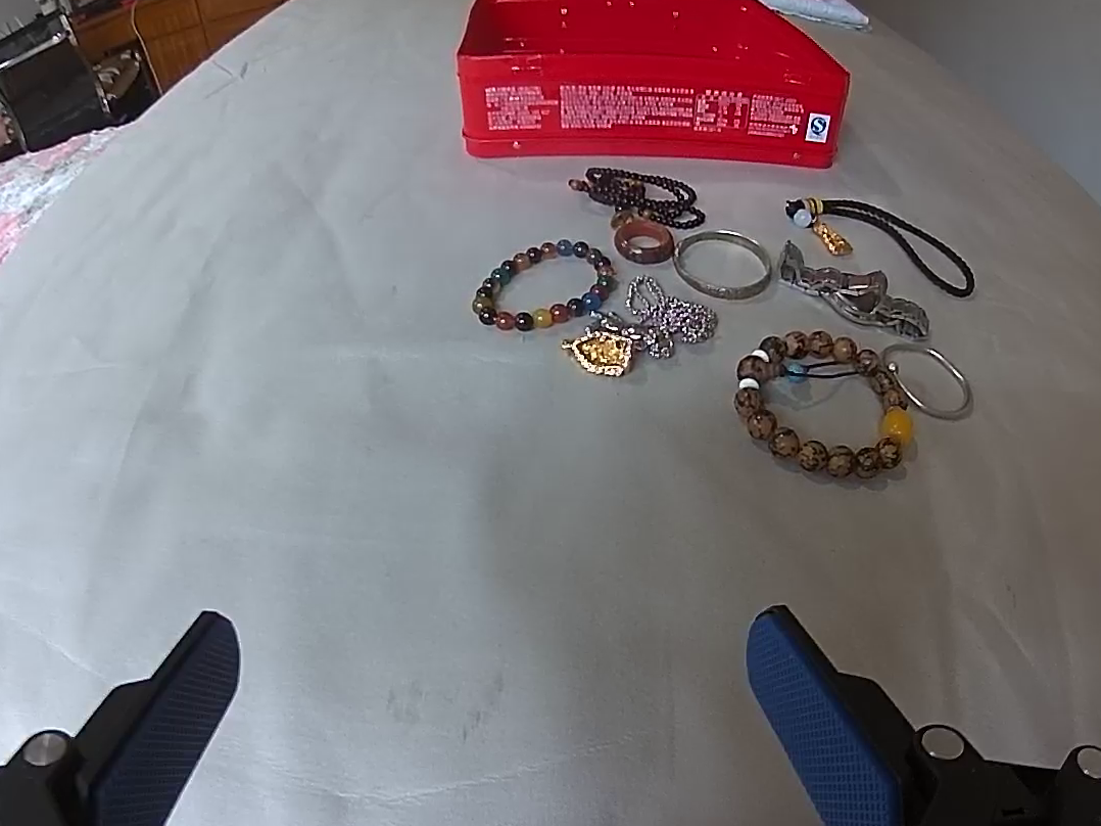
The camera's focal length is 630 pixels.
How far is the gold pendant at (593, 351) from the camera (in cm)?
25.4
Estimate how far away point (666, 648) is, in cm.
17.2
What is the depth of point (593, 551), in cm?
19.4
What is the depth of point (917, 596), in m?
0.170
